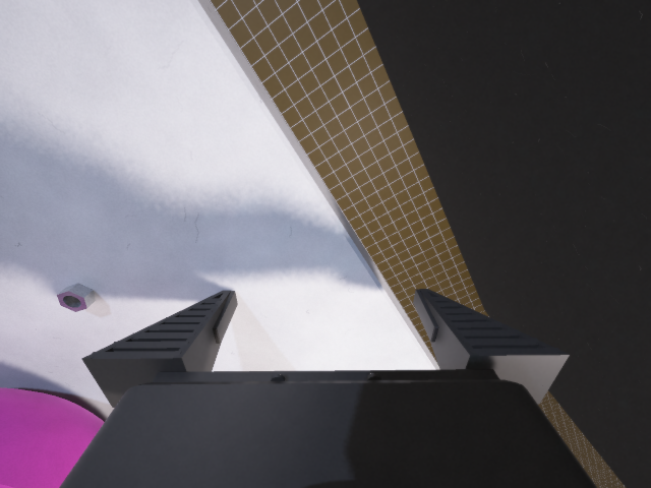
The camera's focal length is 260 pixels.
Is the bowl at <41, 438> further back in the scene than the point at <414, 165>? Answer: no
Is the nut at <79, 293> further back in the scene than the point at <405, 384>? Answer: yes
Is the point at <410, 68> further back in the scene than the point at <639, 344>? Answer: yes
